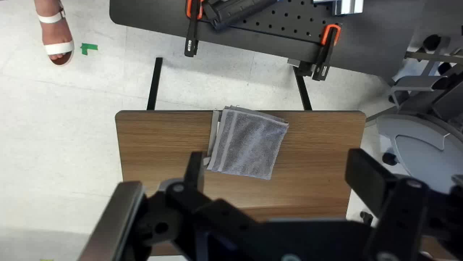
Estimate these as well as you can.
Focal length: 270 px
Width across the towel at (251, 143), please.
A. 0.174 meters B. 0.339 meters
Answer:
A
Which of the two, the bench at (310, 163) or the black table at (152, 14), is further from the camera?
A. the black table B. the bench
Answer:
B
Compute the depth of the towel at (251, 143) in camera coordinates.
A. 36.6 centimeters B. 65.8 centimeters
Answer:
B
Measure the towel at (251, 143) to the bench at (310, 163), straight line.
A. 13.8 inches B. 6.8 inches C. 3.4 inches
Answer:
B
